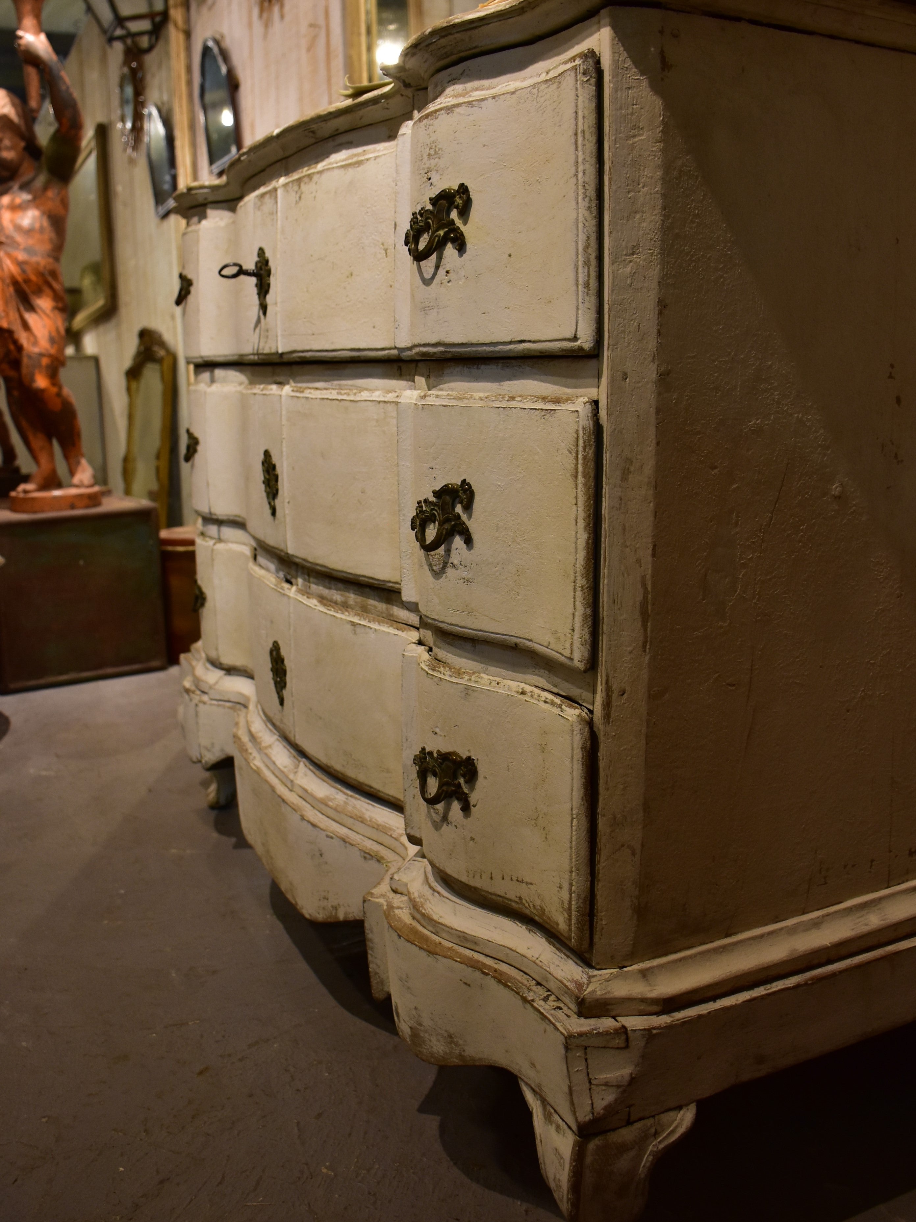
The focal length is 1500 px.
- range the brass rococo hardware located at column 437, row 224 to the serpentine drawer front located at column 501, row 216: 5.4 centimetres
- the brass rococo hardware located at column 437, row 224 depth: 104.4 centimetres
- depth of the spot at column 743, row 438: 100.7 centimetres
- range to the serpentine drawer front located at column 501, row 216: 101.1 centimetres
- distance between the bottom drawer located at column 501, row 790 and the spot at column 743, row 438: 30.3 centimetres
